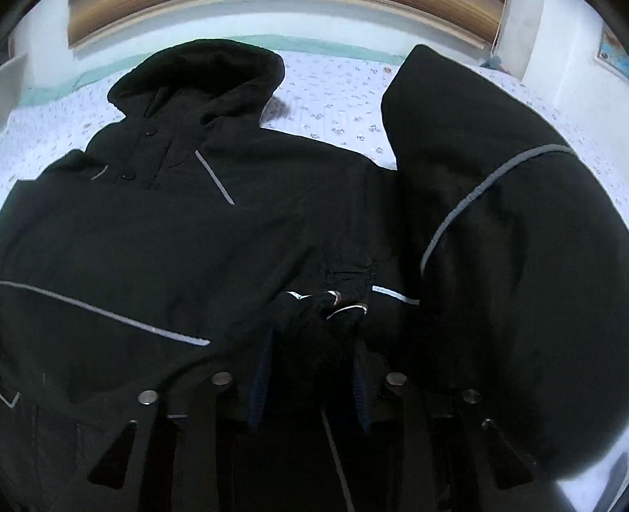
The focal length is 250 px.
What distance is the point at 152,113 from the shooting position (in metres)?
0.259

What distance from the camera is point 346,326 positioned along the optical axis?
14.5 centimetres

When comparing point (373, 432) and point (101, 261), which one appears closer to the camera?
point (373, 432)

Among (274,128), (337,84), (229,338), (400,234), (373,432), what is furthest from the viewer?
(337,84)

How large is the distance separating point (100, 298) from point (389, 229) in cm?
23.4

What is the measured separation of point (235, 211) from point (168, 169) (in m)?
0.103

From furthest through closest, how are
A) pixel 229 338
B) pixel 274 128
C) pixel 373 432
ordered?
pixel 274 128 > pixel 229 338 > pixel 373 432

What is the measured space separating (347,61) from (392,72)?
12.0cm

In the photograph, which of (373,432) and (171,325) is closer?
(373,432)

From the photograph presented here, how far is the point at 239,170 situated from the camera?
22.4cm

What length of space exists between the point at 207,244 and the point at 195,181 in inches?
3.08

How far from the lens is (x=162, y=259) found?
162 mm

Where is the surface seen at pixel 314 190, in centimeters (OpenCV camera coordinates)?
(0.0, -5.7, 21.7)

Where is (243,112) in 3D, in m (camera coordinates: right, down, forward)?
(-0.088, -0.179, 0.271)

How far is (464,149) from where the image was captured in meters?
0.116

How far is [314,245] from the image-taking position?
187 millimetres

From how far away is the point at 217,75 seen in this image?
11.13 inches

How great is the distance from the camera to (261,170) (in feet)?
0.743

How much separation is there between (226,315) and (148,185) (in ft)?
0.531

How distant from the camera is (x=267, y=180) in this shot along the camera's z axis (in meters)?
0.220

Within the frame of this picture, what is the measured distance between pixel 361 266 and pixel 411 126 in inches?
4.17

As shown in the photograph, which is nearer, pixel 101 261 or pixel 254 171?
pixel 101 261

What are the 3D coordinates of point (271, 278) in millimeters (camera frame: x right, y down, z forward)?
(-28, 15, 165)
